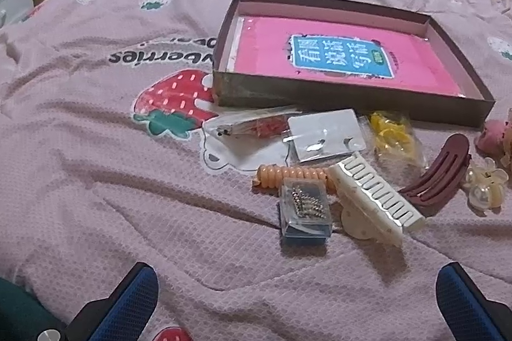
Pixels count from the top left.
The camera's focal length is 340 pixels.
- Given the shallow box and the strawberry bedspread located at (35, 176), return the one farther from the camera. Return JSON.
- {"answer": "shallow box"}
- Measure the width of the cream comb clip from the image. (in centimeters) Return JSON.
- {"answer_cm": 4.7}
